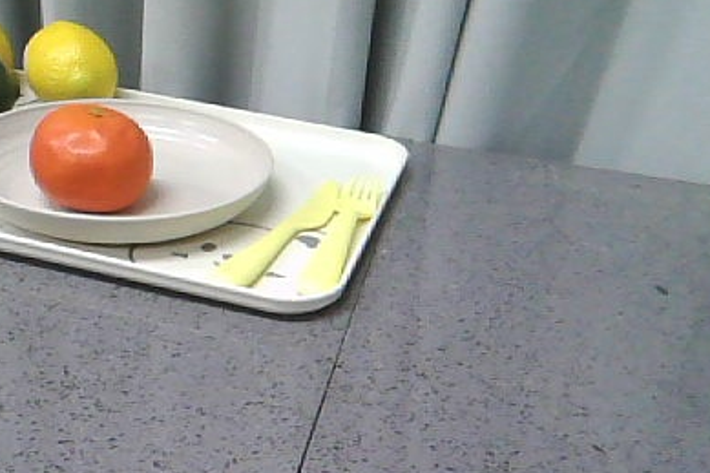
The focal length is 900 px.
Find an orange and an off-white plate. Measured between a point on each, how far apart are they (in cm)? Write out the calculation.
Orange: at (90, 156), depth ~ 51.5 cm
Off-white plate: at (212, 165), depth ~ 62.2 cm
Gap across the image ~ 6.7 cm
Depth gap = 62.2 - 51.5 = 10.7 cm
Straight-line distance = sqrt(gap across the image**2 + depth gap**2) = sqrt(6.7**2 + 10.7**2) = 12.6 cm
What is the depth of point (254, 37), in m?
0.740
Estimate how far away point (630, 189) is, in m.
0.669
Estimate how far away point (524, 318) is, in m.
0.497
